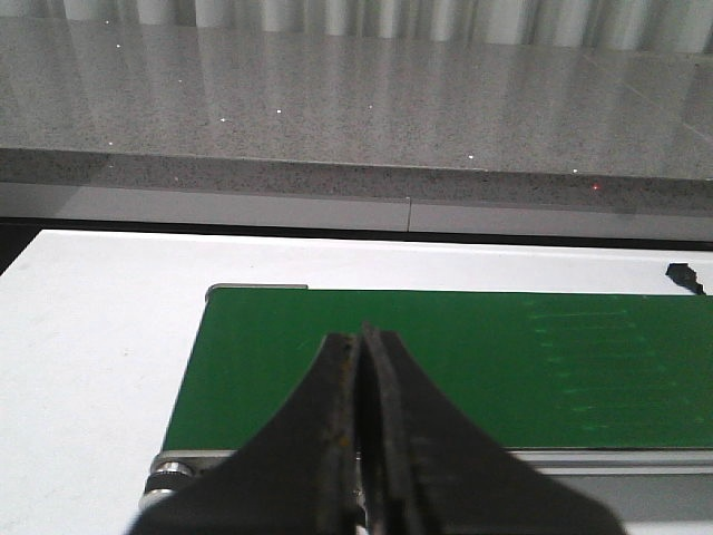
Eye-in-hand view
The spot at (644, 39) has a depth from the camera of 113.4 centimetres.
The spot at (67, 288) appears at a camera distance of 53.8 centimetres.
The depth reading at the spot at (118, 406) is 42.0 centimetres.
